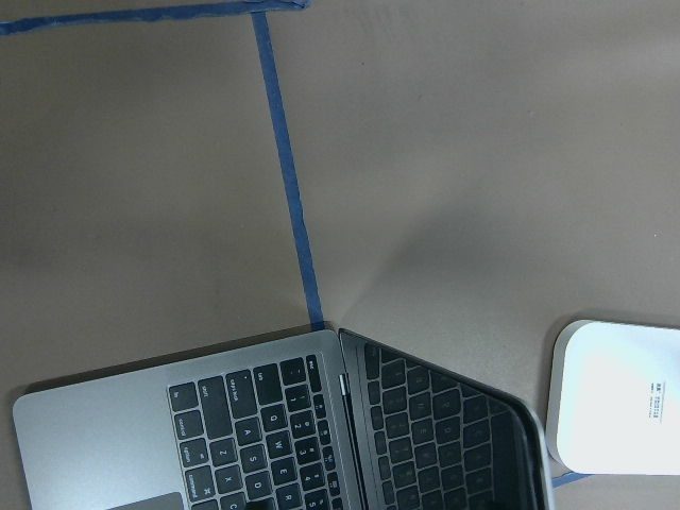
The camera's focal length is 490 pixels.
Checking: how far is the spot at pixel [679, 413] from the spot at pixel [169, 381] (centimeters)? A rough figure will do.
~41 centimeters
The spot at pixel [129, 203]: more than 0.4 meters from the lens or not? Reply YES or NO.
NO
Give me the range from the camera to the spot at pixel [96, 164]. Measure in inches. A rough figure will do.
~13 inches
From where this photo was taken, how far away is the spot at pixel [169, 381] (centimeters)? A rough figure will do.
~33 centimeters
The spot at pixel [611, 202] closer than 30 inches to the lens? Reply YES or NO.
YES
